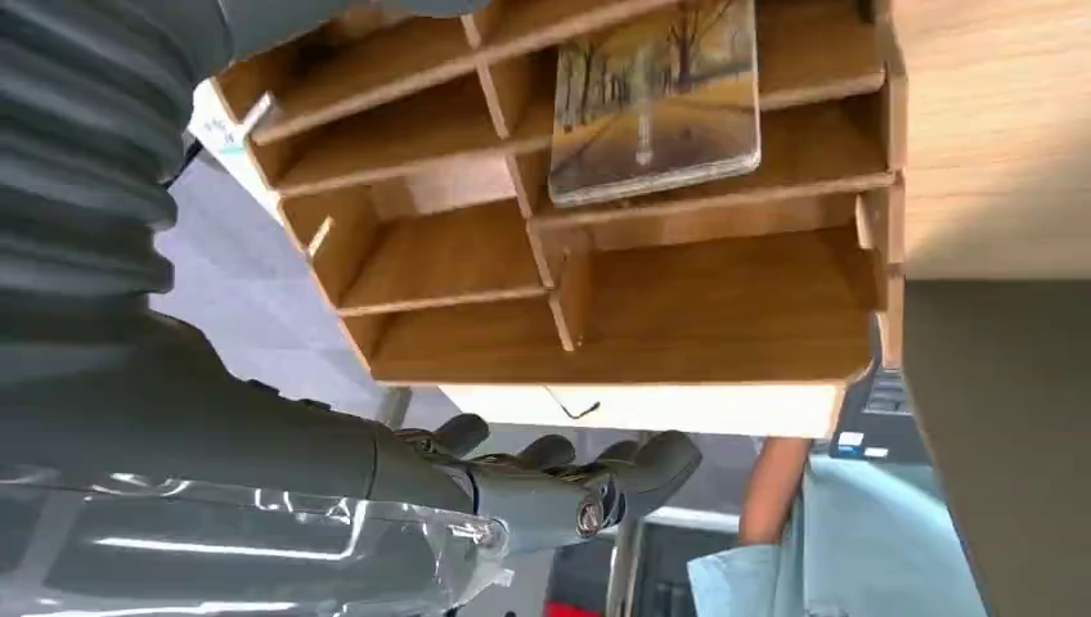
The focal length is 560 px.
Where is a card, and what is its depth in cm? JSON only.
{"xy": [654, 104], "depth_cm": 14.7}
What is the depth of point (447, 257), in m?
0.230
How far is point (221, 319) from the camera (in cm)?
249.0
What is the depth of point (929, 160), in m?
0.255
